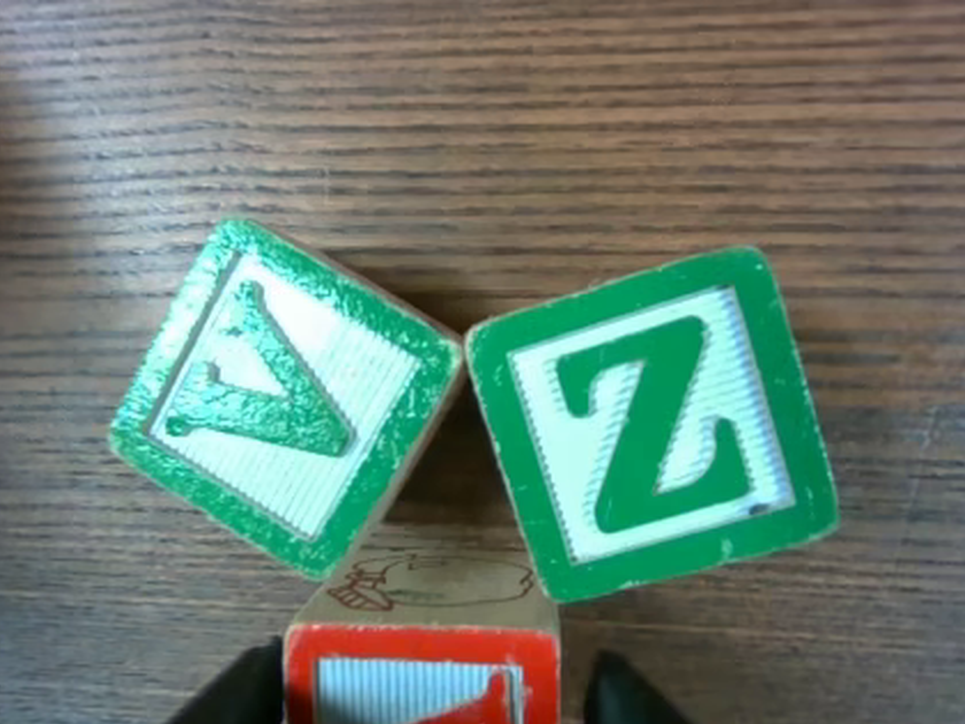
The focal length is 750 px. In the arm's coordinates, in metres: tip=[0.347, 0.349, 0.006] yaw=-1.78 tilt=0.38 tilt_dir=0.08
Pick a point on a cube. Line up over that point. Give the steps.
Cube: pixel (637, 378)
Where the gripper would land: (432, 684)
Gap right in the picture: about 0.022 m
Gap up in the picture: about 0.039 m
Picture right, in the arm's axes = (cos(yaw), sin(yaw)) = (cos(-1.78), sin(-1.78)) = (-0.208, -0.978)
Picture up, in the arm's axes = (-sin(yaw), cos(yaw)) = (0.978, -0.208)
Move = gap right * picture right + gap up * picture up = 0.022 * (-0.208, -0.978) + 0.039 * (0.978, -0.208) = (0.034, -0.030) m
Goal = tip + move = (0.347, 0.349) + (0.034, -0.030) = (0.381, 0.319) m
Length of the move = sqrt(0.034^2 + (-0.030)^2) = 0.045 m
Lined up to begin with (within 0.02 m)? 0.045 >= 0.02, so no
